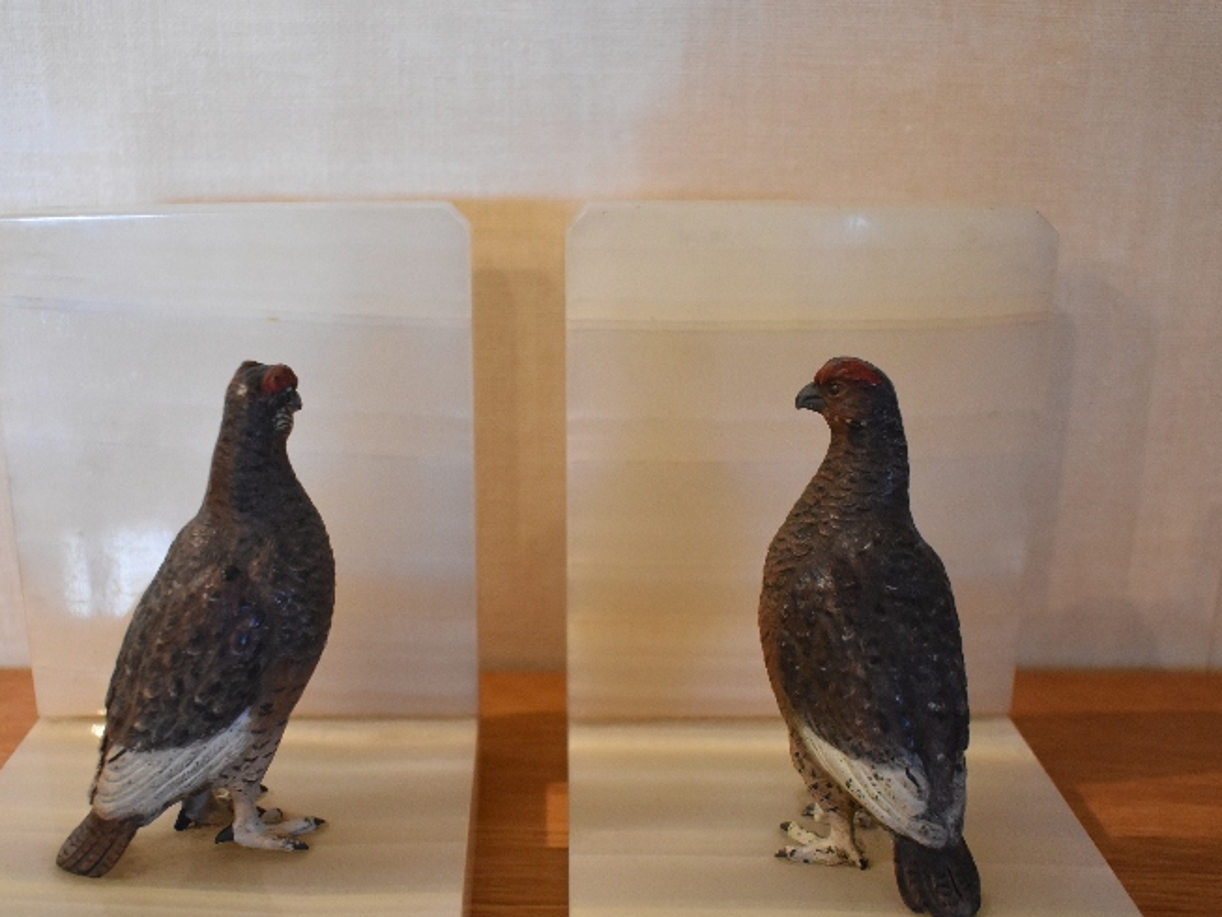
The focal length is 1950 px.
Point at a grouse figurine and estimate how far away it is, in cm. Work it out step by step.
Position in the image: (871, 654)
Opposite edges: (831, 362), (910, 906)
Apparent span = √((910 − 831)² + (906 − 362)²) = 550 px
Real span ≈ 9.7 cm
Depth = focal length × real span / apparent span = 1950 × 9.7 / 550 = 34.4 cm
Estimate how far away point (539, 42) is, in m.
0.410
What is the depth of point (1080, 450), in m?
0.445
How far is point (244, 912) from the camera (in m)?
0.344
